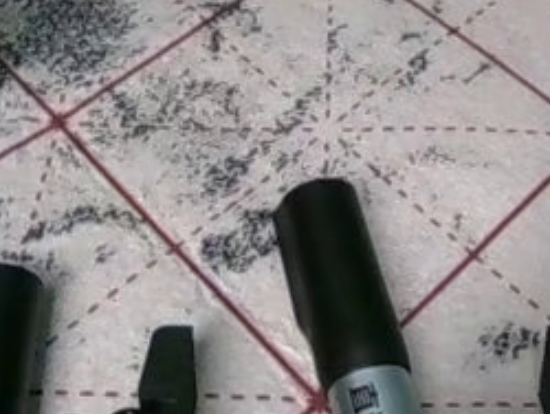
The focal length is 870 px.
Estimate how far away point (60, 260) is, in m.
0.202
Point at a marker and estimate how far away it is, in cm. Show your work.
Pixel: (342, 304)
Edge pixels: (317, 374), (405, 345)
Span in pixels = sqrt((405 - 317)^2 + (374 - 345)^2) = 93 px
Physical span: about 1.9 cm
Distance from the camera = focal length * physical span / span in pixels = 870 * 1.9 / 93 = 17.8 cm
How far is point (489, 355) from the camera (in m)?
0.190
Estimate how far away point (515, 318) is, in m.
0.195
